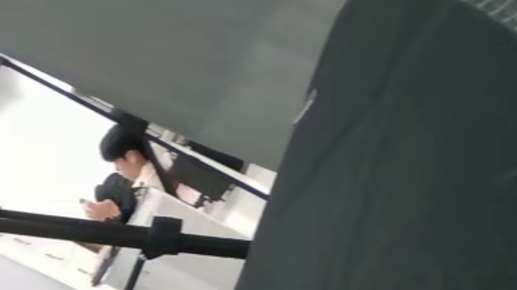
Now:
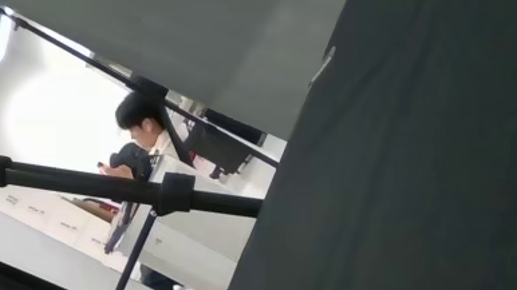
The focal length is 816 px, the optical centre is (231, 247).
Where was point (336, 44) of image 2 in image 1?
[317, 88]
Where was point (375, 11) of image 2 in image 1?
[354, 57]
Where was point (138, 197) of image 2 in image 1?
[128, 241]
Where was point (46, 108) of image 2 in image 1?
[29, 140]
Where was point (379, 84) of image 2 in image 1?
[361, 133]
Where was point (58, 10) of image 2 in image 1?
[40, 48]
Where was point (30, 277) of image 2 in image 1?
out of view
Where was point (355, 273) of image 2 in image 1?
out of view
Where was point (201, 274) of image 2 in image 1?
out of view
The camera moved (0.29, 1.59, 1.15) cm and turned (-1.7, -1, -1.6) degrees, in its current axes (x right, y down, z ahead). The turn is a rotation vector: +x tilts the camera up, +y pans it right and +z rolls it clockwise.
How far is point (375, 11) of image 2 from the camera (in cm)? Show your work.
Match in image 1: (354, 57)
Lens distortion: small
With the camera's turn undone = (354, 57) rotated by (1.7, 1, 1.6) degrees = (375, 34)
Disparity in y = 34 − 11 = 23 px
Pixels from centre = 34 − 247 = -213 px
Depth = (focal length × move down − pixels from centre × move ahead) ÷ disparity = (816 × 1.59 − (-213) × 1.15) ÷ 23 = (1297.44 − (-244.95)) ÷ 23 = 1542.39 ÷ 23 = 67.1 cm
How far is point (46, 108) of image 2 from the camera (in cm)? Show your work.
Match in image 1: (29, 140)
Lens distortion: small
With the camera's turn undone = (29, 140) rotated by (1.7, 1, 1.6) degrees = (47, 110)
Disparity in y = 110 − 108 = 2 px, too small to triangulate
Depth by eye ≈ 649.2 cm
